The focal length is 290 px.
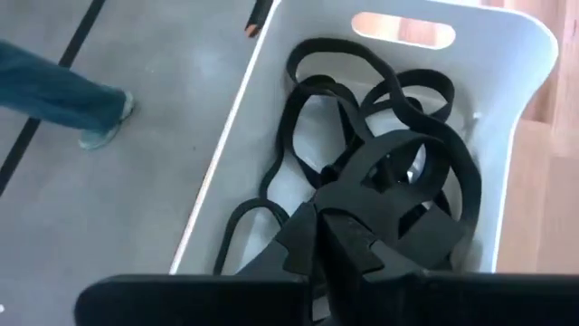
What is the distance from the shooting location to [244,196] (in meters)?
0.18

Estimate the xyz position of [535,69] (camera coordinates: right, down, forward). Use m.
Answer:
(0.117, -0.046, 0.139)

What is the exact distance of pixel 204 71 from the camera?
1.26m

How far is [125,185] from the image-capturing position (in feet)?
3.85

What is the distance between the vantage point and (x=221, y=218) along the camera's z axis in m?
0.15

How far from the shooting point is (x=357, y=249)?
2.70 inches

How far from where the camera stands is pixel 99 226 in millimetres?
1140

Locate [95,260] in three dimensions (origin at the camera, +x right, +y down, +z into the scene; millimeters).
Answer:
(-750, 360, 1108)

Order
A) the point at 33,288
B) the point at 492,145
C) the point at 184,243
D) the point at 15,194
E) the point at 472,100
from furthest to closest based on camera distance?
the point at 15,194
the point at 33,288
the point at 472,100
the point at 492,145
the point at 184,243

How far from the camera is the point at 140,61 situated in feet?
4.35

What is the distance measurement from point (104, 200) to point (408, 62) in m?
1.30

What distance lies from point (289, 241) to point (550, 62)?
0.489ft

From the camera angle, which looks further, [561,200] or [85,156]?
[85,156]

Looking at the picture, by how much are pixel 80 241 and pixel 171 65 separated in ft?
2.67

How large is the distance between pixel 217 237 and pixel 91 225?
1.26 m

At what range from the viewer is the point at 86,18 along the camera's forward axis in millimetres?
1438

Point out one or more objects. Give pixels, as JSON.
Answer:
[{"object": "black rubber band", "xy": [357, 172]}]

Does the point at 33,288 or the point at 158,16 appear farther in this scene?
the point at 158,16
